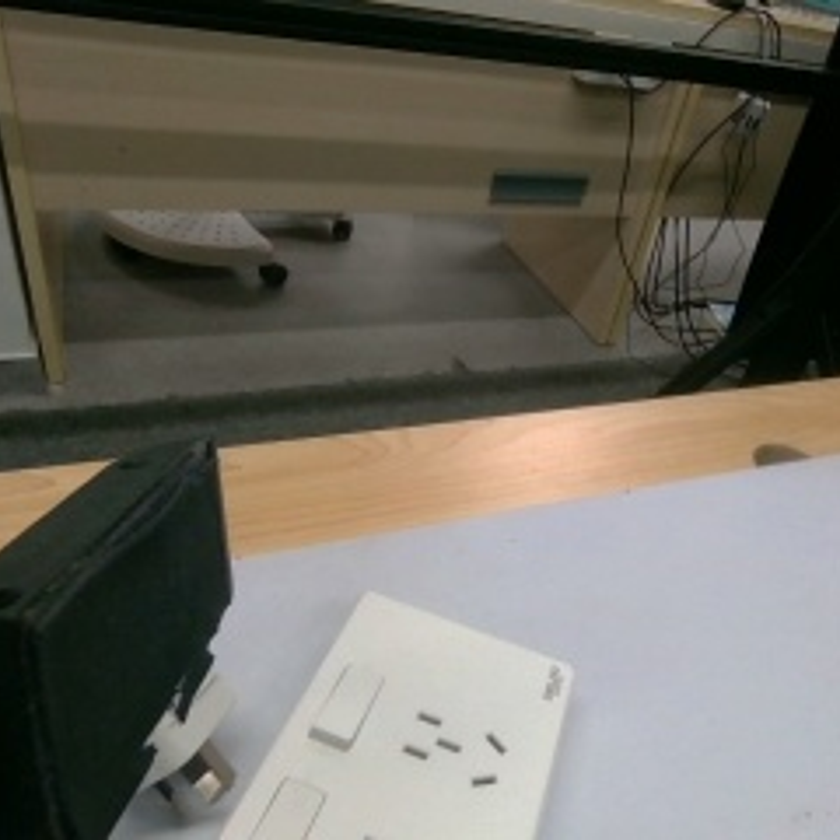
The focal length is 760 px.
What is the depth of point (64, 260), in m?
1.703
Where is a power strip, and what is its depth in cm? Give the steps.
Pixel: (414, 750)
Edges: (296, 714), (539, 803)
Apparent size = √((539 - 296)² + (803 - 714)²) = 259 px
Physical size ≈ 8.2 cm
Depth = focal length × physical size / apparent size = 760 × 8.2 / 259 = 24.1 cm
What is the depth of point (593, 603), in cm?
33.8
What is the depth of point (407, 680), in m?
0.261
